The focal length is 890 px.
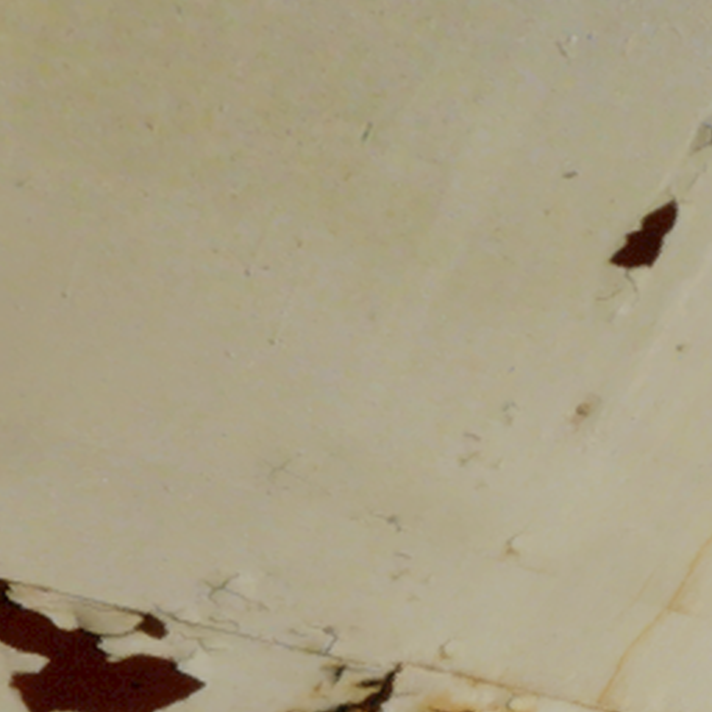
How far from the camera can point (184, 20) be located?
3.37ft

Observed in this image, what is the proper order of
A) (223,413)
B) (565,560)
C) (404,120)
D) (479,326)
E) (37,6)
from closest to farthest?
(37,6), (404,120), (223,413), (479,326), (565,560)

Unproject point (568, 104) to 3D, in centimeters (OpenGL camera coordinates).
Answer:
(26, 32, -123)

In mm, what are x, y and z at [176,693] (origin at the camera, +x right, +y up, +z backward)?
(-299, -560, -1418)

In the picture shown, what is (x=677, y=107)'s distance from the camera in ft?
4.22

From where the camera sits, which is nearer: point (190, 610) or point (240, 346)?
point (240, 346)

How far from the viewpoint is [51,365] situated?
1130 millimetres

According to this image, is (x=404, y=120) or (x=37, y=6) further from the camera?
(x=404, y=120)

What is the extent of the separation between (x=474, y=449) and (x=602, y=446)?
213mm

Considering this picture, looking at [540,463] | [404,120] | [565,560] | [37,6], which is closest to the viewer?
[37,6]

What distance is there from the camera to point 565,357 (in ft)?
4.57

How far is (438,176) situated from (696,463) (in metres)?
0.69

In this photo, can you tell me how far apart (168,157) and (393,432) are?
0.53m

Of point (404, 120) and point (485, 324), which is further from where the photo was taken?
point (485, 324)

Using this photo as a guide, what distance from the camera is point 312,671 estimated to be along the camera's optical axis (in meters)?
1.49

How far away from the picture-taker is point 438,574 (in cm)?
149

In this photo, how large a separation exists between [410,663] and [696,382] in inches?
25.3

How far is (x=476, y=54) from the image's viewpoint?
116cm

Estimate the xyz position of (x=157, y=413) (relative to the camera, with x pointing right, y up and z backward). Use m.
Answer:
(-0.28, -0.08, -1.21)

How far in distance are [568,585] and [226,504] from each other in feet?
2.07

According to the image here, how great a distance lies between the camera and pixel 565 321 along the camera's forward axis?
1366 mm

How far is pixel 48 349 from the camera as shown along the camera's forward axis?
1120 millimetres

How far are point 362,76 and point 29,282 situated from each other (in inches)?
19.1
